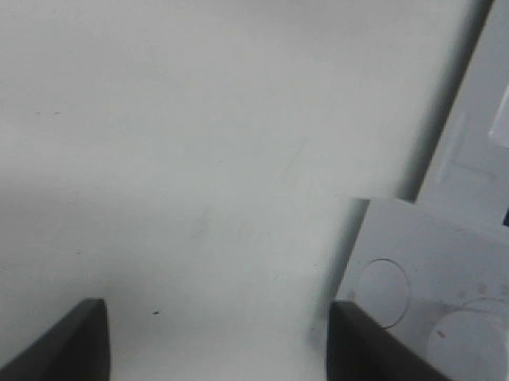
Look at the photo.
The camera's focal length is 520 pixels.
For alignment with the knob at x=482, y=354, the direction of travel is right.
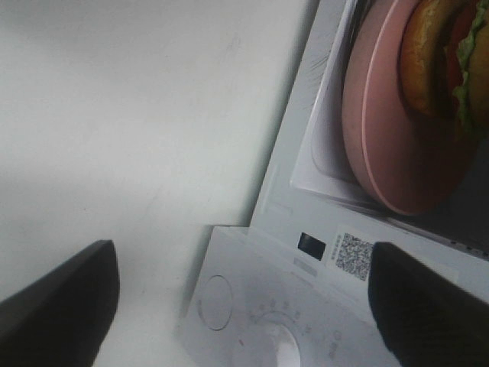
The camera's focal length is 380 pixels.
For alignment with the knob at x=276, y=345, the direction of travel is right.
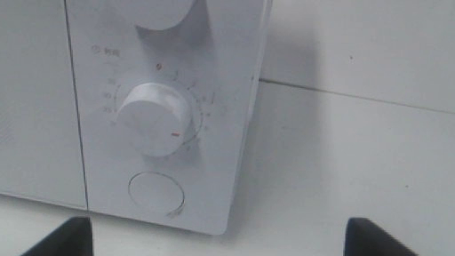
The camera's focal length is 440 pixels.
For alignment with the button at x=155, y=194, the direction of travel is left.
